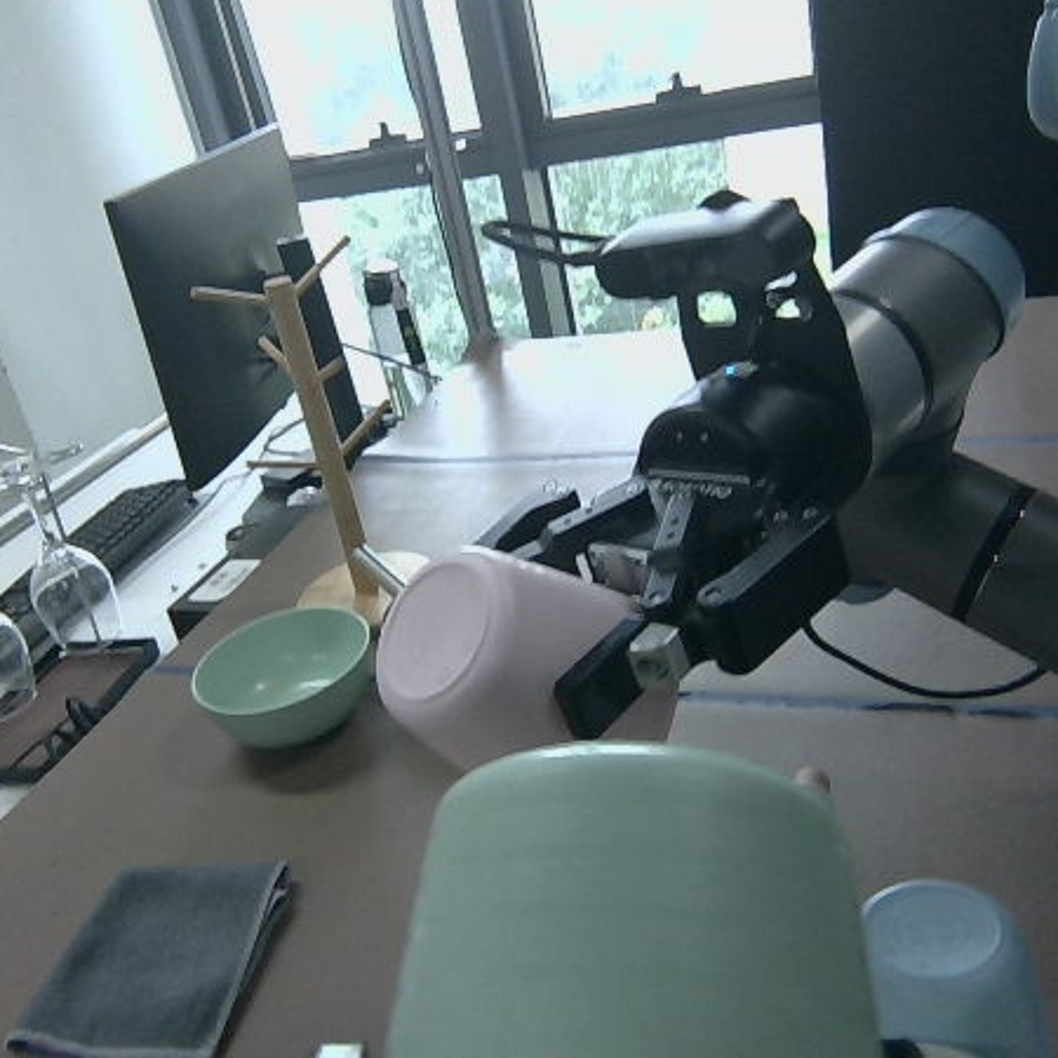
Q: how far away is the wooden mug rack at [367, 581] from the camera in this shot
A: Approx. 96 cm
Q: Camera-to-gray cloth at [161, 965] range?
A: Approx. 62 cm
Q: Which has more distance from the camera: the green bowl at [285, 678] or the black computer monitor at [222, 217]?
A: The black computer monitor
